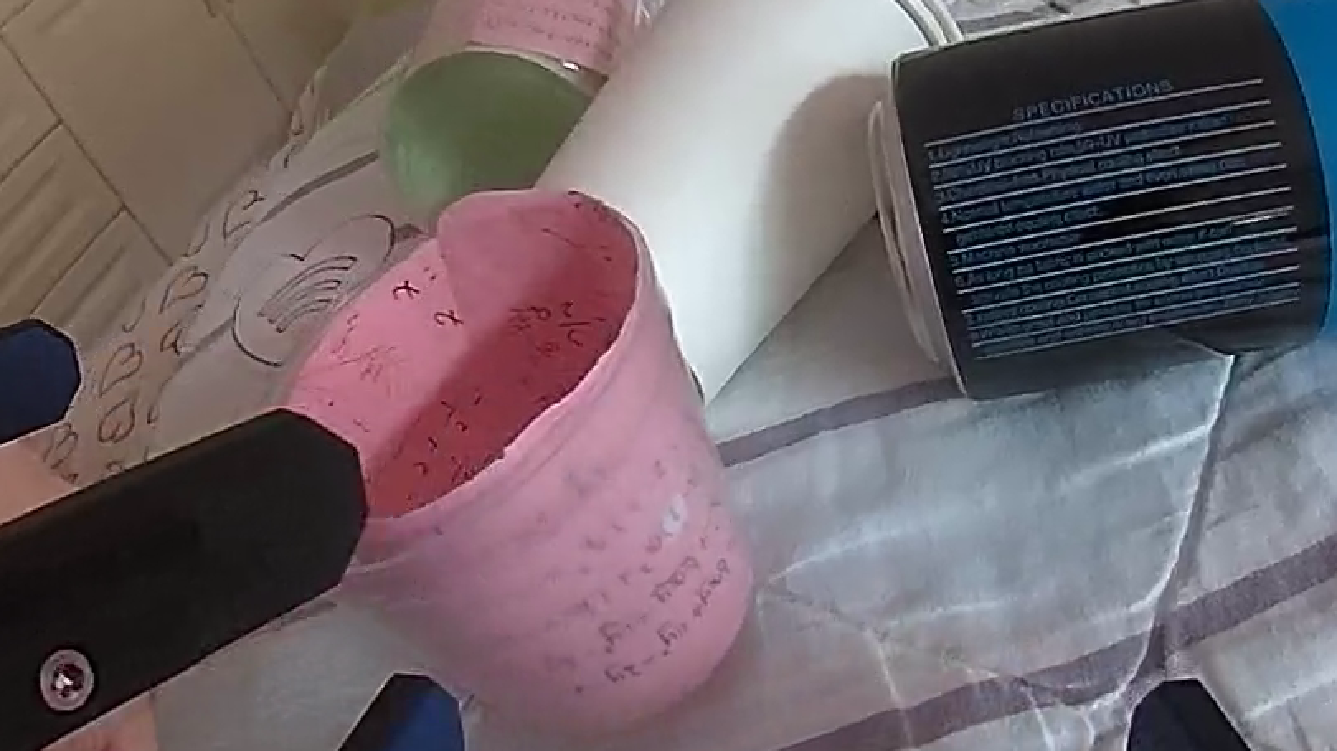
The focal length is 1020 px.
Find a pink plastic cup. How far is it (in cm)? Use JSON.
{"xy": [557, 552], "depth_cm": 13.0}
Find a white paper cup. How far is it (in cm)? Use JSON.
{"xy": [722, 134], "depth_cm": 18.2}
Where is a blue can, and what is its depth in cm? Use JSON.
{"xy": [1225, 172], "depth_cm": 14.1}
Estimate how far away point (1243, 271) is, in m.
0.147
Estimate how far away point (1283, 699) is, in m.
0.133
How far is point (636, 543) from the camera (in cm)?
13.8
